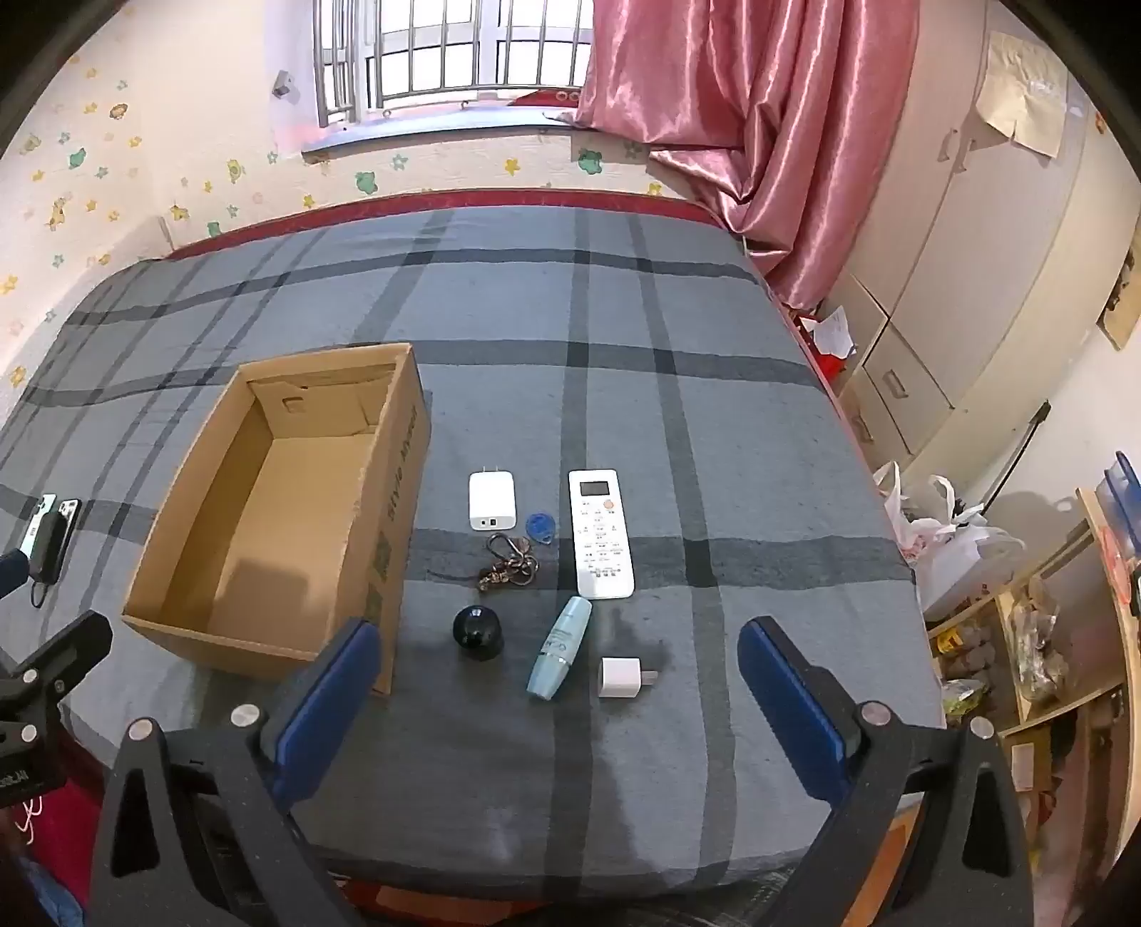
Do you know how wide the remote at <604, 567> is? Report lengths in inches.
Around 1.9 in.

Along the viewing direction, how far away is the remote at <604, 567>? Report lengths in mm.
Around 366 mm.

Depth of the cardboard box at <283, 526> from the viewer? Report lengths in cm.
Around 39.0 cm.

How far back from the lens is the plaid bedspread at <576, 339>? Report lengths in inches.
Around 22.7 in.

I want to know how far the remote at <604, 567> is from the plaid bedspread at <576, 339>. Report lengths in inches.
Around 13.6 in.

